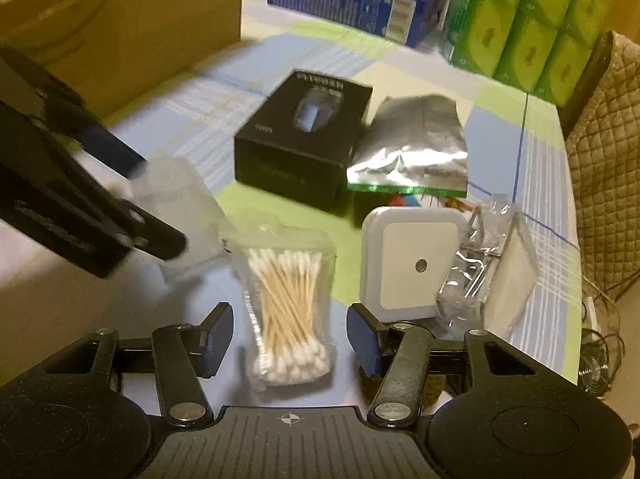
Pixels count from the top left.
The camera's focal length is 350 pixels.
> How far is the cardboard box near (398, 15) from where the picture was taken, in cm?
44.4 centimeters from the camera.
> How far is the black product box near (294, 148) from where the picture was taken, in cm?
23.1 centimeters from the camera.
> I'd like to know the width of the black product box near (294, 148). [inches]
3.1 inches wide.
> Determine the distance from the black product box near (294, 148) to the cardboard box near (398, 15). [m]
Roughly 0.382 meters.
